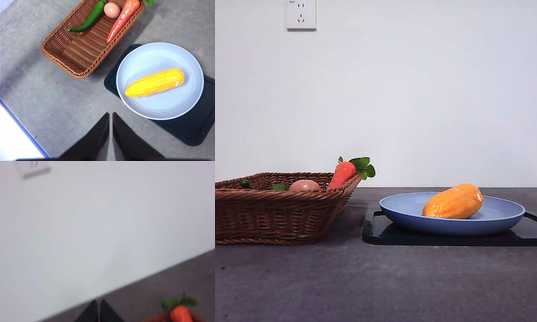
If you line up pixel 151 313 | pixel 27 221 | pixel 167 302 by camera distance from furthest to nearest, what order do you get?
pixel 27 221
pixel 151 313
pixel 167 302

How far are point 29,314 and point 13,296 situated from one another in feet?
0.275

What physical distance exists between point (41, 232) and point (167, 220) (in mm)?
462

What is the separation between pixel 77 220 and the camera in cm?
72.6

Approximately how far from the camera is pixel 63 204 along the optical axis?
0.706 meters

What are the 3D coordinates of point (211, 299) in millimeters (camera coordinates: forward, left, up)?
(627, -298, -167)

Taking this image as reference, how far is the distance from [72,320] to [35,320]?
0.140m

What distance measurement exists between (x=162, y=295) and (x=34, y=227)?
1.541ft

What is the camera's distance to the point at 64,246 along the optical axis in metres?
0.726

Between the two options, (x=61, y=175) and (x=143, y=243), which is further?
(x=143, y=243)

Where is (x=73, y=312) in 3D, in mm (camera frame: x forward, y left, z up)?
(747, 118, -251)

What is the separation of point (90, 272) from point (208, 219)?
51.9 centimetres

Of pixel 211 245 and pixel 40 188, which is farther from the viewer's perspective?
pixel 211 245

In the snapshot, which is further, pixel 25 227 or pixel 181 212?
pixel 181 212

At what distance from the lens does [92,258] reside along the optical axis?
76.0 cm

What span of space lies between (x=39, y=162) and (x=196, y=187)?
572 millimetres

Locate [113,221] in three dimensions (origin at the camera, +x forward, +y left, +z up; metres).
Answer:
(0.766, -0.022, 0.072)

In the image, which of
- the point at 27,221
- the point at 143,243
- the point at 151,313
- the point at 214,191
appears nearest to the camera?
the point at 151,313

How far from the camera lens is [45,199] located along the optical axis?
27.09 inches

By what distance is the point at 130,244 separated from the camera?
0.797m

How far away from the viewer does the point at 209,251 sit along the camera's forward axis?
36.27 inches

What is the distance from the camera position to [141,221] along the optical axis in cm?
79.7

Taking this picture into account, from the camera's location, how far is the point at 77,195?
2.348ft
